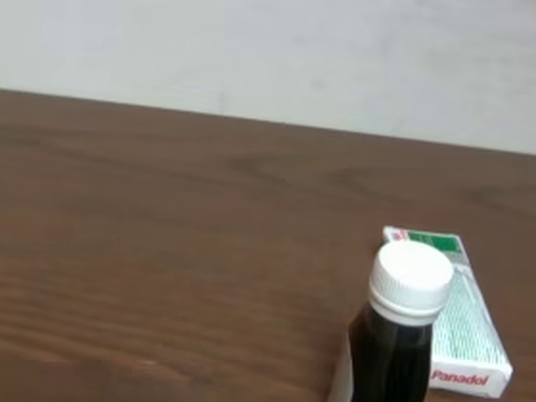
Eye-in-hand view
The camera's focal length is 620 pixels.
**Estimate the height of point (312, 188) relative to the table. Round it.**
0.00 m

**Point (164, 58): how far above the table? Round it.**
0.05 m

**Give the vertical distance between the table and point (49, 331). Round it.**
0.00 m

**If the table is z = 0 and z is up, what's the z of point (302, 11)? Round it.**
0.11 m

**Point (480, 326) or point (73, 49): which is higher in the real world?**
point (73, 49)

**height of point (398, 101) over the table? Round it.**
0.04 m

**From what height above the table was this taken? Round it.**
0.25 m

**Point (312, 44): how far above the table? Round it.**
0.08 m

